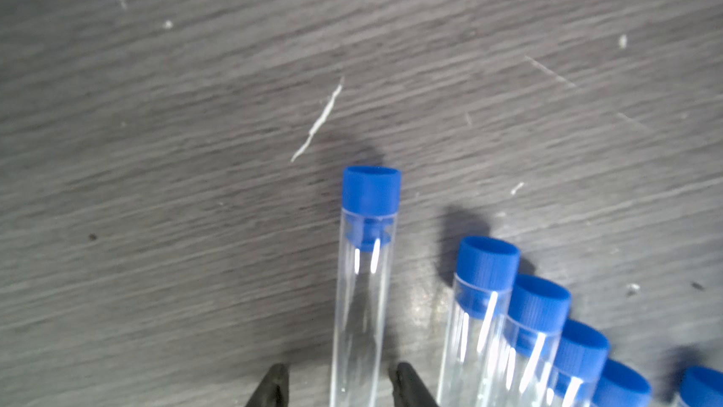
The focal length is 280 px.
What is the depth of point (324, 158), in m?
0.081
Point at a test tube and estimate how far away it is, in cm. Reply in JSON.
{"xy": [348, 381], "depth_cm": 10.0}
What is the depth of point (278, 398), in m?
0.087
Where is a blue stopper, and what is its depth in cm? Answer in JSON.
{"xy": [487, 256], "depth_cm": 7.6}
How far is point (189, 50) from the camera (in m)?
0.074
